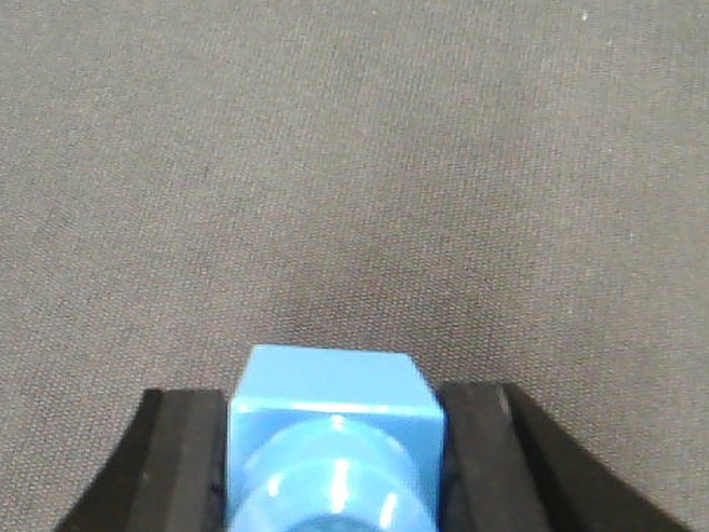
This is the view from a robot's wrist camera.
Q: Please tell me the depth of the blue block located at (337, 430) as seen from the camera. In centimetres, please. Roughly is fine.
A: Close to 10 cm.
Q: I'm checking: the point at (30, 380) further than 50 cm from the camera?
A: no
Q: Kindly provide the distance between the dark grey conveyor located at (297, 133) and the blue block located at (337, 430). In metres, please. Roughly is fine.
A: Somewhere around 0.22 m.
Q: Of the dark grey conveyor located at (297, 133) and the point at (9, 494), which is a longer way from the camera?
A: Farther: the dark grey conveyor located at (297, 133)
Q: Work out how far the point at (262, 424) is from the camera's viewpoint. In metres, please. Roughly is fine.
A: 0.10 m, roughly.
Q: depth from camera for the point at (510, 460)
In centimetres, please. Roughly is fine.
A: 10 cm or so.
